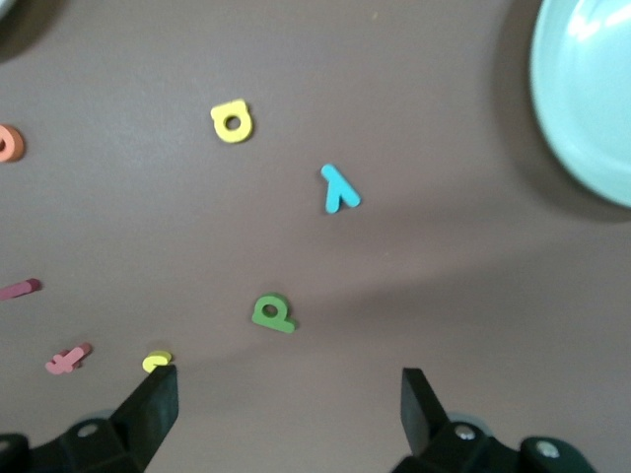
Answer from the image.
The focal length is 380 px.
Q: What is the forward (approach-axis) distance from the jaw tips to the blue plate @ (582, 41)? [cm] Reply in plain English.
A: The blue plate @ (582, 41): 9.6 centimetres.
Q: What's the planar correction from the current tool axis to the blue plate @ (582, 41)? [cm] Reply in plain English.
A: Correction is 17.9 centimetres to the right and 17.4 centimetres up.
